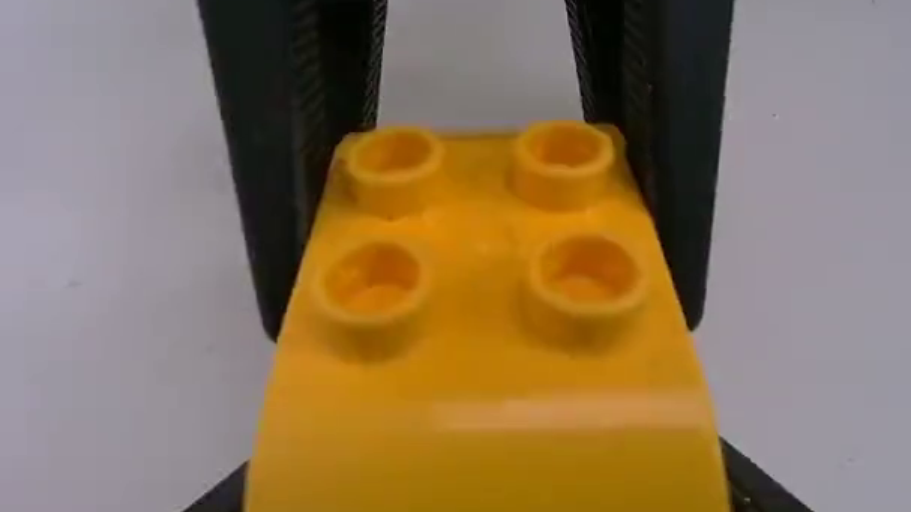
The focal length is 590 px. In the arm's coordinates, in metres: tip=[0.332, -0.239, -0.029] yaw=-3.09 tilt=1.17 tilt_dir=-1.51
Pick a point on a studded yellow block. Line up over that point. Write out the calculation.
Studded yellow block: pixel (484, 482)
Where the gripper would land: (496, 458)
Error right in the picture ~ 0.000 m
Error up in the picture ~ -0.020 m
Picture right, in the arm's axes = (cos(yaw), sin(yaw)) = (cos(-3.09), sin(-3.09)) = (-0.999, -0.052)
Picture up, in the arm's axes = (-sin(yaw), cos(yaw)) = (0.052, -0.999)
Move = error right * picture right + error up * picture up = 0.000 * (-0.999, -0.052) + (-0.020) * (0.052, -0.999) = (-0.001, 0.020) m
Target = tip + move = (0.332, -0.239) + (-0.001, 0.020) = (0.331, -0.219) m
Length of the move = sqrt((-0.001)**2 + 0.020**2) = 0.02002 m
Lined up to begin with (within 0.02 m)? 0.02002 >= 0.02, so no
